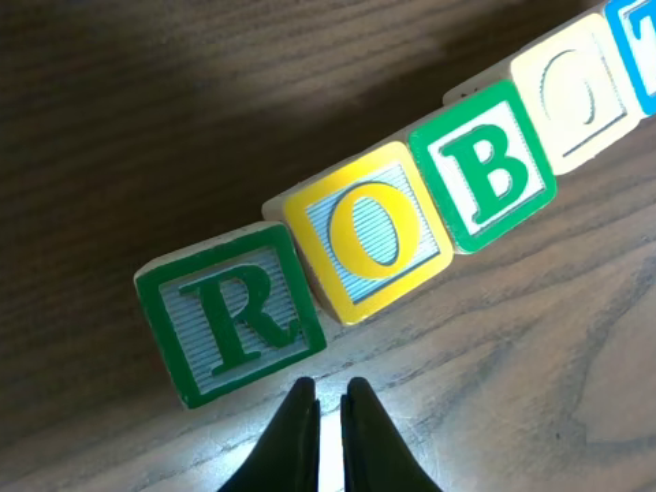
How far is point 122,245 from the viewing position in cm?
10.5

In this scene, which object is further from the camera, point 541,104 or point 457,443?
point 457,443

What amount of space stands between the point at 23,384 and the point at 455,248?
0.103 meters

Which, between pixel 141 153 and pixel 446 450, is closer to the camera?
pixel 141 153

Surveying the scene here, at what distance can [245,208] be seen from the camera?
0.113 m

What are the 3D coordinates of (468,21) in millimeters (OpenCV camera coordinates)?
(40, -65, 128)

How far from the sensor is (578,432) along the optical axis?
148 mm

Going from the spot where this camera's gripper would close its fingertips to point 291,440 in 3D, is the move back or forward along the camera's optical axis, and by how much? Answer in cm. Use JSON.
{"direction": "back", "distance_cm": 2.7}

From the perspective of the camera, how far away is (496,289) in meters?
0.136

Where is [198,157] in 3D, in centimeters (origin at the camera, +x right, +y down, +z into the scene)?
(-3.2, -2.2, 10.9)

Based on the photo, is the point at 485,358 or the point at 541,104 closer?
the point at 541,104

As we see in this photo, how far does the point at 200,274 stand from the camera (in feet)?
0.268

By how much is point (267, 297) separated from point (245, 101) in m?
0.054

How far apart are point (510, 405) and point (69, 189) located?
5.45 inches

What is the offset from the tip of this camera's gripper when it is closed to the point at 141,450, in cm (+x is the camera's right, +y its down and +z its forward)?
(-4.5, 1.7, 1.4)

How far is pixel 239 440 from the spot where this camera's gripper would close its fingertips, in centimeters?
3.5

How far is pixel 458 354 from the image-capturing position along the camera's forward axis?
0.133 m

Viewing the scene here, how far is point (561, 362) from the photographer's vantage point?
144 mm

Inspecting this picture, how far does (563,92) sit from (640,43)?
1.03 inches

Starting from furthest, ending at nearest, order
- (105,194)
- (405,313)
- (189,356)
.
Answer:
(405,313)
(105,194)
(189,356)

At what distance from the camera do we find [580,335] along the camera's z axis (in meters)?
0.146

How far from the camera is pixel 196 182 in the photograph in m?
0.109

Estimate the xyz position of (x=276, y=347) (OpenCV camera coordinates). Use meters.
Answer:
(-0.010, 0.020, 0.086)

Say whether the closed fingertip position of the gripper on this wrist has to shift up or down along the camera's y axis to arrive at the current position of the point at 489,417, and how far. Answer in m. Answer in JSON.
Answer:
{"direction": "down", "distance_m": 0.019}

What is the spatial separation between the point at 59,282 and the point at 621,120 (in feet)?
0.454

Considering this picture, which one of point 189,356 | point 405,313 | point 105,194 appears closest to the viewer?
point 189,356

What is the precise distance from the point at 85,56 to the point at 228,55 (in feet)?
0.106
